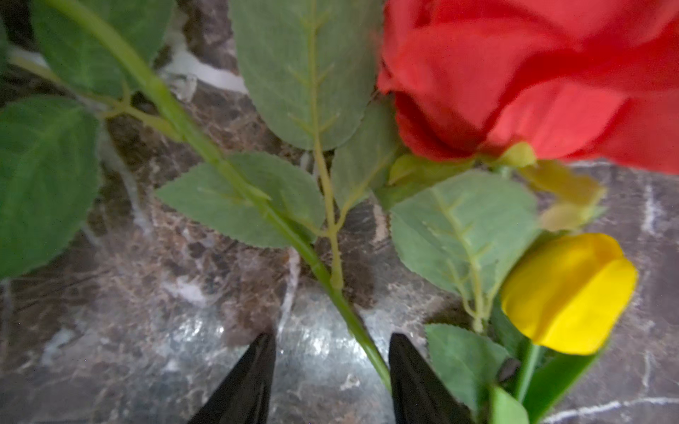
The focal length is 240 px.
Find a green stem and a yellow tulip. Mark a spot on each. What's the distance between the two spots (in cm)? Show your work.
Green stem: pixel (531, 355), depth ≈ 10.8 cm
Yellow tulip: pixel (569, 286), depth ≈ 8.5 cm
Offset across the image ≈ 3.7 cm
Depth offset = 10.8 − 8.5 = 2.3 cm
Straight-line distance = √(offset across the image² + depth offset²) = √(3.7² + 2.3²) = 4.4 cm
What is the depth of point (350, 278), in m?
0.10
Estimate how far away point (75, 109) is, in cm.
6.2
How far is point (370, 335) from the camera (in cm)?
10.9
